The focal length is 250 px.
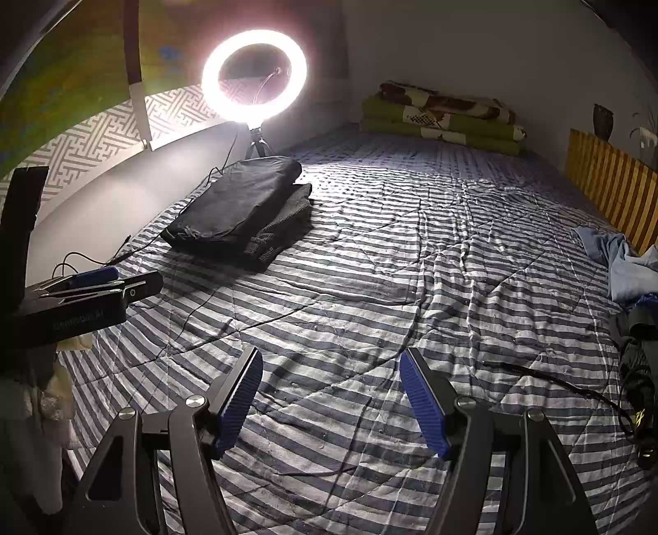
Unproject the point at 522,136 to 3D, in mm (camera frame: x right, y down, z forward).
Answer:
(971, -756, 846)

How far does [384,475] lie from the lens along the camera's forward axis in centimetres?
16.0

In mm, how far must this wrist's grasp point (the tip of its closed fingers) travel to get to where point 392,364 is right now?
130

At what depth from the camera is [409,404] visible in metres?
0.205

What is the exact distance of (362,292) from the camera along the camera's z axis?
0.313 metres

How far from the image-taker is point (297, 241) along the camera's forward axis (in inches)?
16.29

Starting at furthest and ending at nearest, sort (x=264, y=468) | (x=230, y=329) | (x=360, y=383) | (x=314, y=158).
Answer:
1. (x=314, y=158)
2. (x=230, y=329)
3. (x=360, y=383)
4. (x=264, y=468)

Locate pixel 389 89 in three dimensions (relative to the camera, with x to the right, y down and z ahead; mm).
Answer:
(291, -977, 977)

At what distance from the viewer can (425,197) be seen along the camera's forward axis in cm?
50.4

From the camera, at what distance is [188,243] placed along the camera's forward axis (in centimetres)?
36.4

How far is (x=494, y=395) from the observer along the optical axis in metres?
0.194

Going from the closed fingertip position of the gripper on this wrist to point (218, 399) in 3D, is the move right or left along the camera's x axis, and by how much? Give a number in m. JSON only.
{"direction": "left", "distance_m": 0.041}

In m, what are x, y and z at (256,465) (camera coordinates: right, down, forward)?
(-0.064, 0.154, 0.173)

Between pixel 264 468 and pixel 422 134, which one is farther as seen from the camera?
pixel 422 134

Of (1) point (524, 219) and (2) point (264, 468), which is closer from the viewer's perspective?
(2) point (264, 468)

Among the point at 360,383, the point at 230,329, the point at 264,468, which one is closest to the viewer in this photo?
the point at 264,468

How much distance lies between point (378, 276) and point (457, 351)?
5.57 inches

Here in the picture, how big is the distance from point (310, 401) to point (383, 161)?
28.75 inches

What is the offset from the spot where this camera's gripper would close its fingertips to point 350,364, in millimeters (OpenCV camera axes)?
(18, 41, 114)

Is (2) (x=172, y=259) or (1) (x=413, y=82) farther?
(1) (x=413, y=82)

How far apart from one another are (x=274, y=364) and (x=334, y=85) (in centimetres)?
146.3

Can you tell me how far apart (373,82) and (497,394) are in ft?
5.352

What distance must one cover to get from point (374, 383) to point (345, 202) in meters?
0.387

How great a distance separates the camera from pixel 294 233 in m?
0.422

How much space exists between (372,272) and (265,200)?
0.714 feet

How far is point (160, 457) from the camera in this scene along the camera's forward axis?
167 mm

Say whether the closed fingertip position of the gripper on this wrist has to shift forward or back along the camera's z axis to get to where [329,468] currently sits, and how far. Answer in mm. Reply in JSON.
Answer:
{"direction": "forward", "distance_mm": 40}
